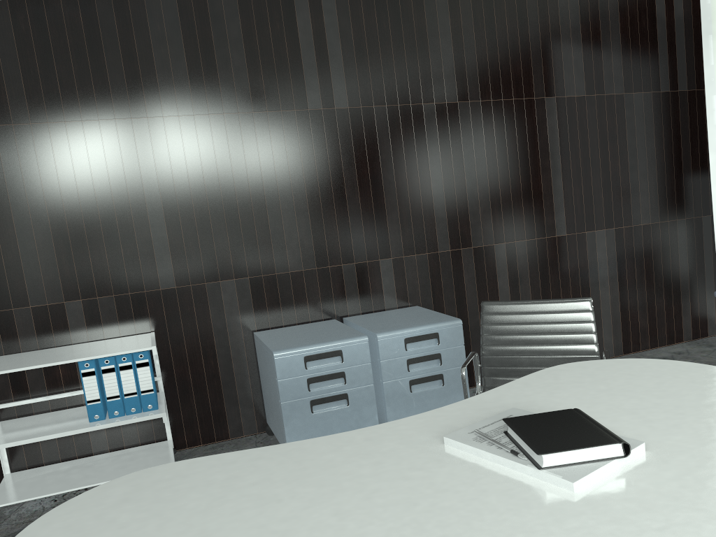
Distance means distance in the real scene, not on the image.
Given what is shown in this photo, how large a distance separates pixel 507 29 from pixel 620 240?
5.18 ft

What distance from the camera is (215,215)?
3291 mm

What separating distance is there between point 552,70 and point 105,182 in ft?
9.01

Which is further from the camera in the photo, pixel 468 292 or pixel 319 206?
pixel 468 292

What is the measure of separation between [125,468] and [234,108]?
1.90m

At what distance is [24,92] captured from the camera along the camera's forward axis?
297 cm

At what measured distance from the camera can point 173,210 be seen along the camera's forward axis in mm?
3220

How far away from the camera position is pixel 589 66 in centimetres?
401

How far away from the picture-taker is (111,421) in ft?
9.39

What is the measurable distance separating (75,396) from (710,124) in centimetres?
373

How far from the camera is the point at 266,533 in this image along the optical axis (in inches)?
38.4

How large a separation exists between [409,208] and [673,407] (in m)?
2.46

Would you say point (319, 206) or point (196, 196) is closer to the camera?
point (196, 196)

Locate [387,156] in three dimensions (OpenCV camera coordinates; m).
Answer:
(0.17, -0.65, 3.59)

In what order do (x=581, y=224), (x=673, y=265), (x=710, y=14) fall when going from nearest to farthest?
1. (x=710, y=14)
2. (x=581, y=224)
3. (x=673, y=265)

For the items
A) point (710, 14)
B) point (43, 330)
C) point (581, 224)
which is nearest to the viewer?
point (43, 330)

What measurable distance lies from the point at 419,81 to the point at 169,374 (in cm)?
217

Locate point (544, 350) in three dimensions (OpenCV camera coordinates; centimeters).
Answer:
(78, 34, 259)

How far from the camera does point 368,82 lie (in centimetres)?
353

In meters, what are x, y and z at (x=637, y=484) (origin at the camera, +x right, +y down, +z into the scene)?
(0.45, 0.35, 1.00)

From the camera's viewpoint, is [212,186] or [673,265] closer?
[212,186]

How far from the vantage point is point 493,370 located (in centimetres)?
268

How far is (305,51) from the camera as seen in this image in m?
3.41
